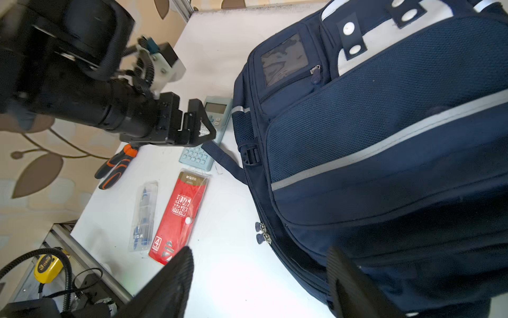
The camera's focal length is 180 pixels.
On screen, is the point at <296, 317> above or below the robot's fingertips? Below.
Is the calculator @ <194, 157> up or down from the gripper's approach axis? Down.
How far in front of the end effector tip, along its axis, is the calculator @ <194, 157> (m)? Around 0.293 m.
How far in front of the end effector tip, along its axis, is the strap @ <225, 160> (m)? Around 0.250 m.
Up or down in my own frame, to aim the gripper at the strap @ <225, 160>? Down.
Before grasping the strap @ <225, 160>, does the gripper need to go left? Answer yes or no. Yes.
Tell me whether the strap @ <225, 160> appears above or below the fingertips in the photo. Above.
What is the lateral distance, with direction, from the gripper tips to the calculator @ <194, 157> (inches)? 5.5 in to the left.
